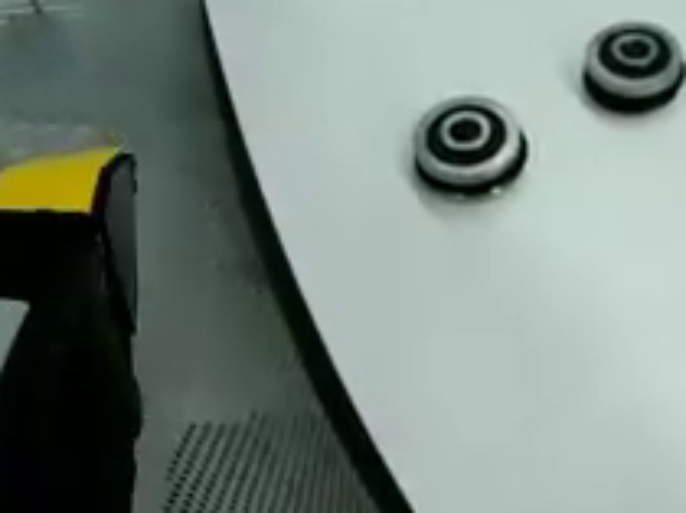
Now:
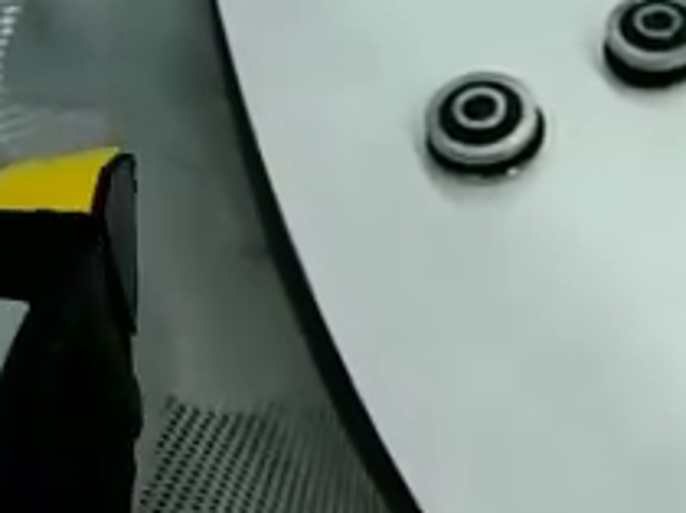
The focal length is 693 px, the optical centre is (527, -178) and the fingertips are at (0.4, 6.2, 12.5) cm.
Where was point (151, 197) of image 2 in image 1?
[149, 211]
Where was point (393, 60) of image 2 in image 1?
[381, 81]
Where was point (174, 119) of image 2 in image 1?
[170, 136]
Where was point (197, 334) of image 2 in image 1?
[195, 351]
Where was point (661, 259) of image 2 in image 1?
[639, 277]
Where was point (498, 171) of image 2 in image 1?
[482, 191]
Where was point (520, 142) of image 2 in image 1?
[503, 164]
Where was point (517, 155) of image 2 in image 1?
[500, 175]
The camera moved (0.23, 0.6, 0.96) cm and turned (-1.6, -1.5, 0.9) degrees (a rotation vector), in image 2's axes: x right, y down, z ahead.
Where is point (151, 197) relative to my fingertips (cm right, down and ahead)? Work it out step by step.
Same point in image 1: (149, 211)
Lens distortion: too large to triangulate
Depth ~ 19.6 cm
Right of the camera ~ -13.5 cm
Down from the camera ~ 13.5 cm
Offset = (right, down, depth) - fingertips = (-13.5, 13.5, 19.6) - (0.4, 6.2, 12.5) = (-13.9, 7.3, 7.1) cm
Would the fingertips close on that exact spot? no
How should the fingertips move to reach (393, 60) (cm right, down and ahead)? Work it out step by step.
Same point in image 1: (381, 81)
Lens distortion: too large to triangulate
Depth ~ 28.3 cm
Right of the camera ~ -5.8 cm
Down from the camera ~ 10.3 cm
Offset = (right, down, depth) - fingertips = (-5.8, 10.3, 28.3) - (0.4, 6.2, 12.5) = (-6.2, 4.1, 15.8) cm
Would the fingertips close on that exact spot? no
